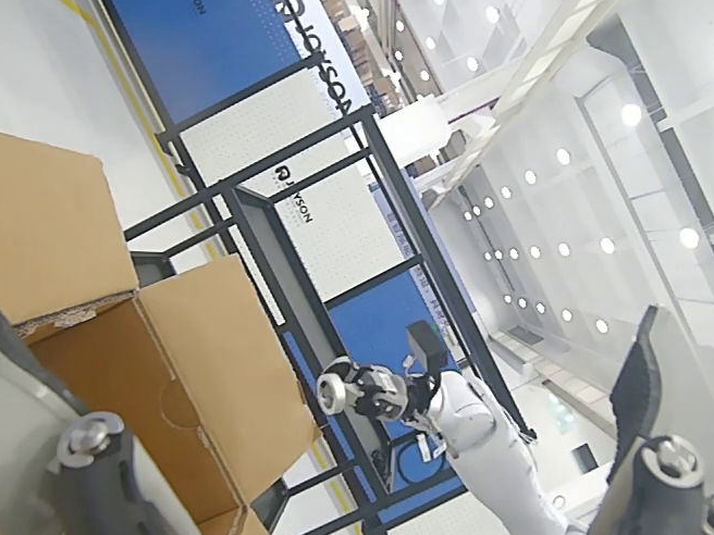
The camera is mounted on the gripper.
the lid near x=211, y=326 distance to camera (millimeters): 514
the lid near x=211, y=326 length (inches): 8.9
